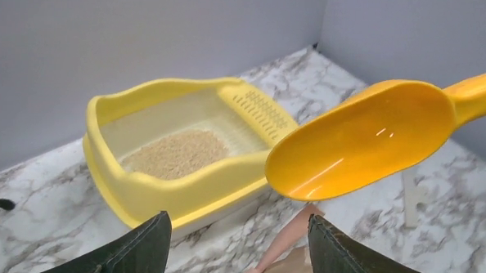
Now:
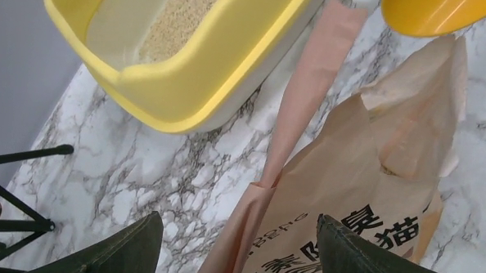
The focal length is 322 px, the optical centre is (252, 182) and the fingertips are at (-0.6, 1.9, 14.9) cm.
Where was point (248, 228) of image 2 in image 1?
out of view
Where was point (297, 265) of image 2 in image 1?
out of view
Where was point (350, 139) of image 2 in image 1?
[291, 271]
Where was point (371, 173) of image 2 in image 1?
out of view
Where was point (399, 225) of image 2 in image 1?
out of view
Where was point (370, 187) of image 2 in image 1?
out of view
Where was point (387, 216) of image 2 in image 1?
out of view
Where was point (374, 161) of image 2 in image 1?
out of view
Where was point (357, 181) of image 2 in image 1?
out of view
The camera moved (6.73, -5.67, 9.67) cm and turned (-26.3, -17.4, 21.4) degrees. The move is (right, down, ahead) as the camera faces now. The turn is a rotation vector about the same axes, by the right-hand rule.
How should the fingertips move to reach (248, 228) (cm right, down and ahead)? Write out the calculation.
Same point in image 1: out of view, so can't triangulate
Depth by eye ≈ 13.8 cm
Right of the camera = (x - centre x) * depth / focal length = (248 - 252) * 13.8 / 322 = -0.2 cm
Down from the camera = (y - centre y) * depth / focal length = (228 - 182) * 13.8 / 322 = 2.0 cm
From the fingertips = (right, down, depth) - fingertips = (-0.2, 2.0, 13.8) - (-0.6, 1.9, 14.9) = (0.4, 0.1, -1.1) cm
Between the fingers? yes
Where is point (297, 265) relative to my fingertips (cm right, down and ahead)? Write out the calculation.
Same point in image 1: out of view, so can't triangulate
Depth by eye ≈ 19.6 cm
Right of the camera = (x - centre x) * depth / focal length = (297 - 252) * 19.6 / 322 = 2.7 cm
Down from the camera = (y - centre y) * depth / focal length = (265 - 182) * 19.6 / 322 = 5.1 cm
From the fingertips = (right, down, depth) - fingertips = (2.7, 5.1, 19.6) - (-0.6, 1.9, 14.9) = (3.3, 3.2, 4.7) cm
Between the fingers? no
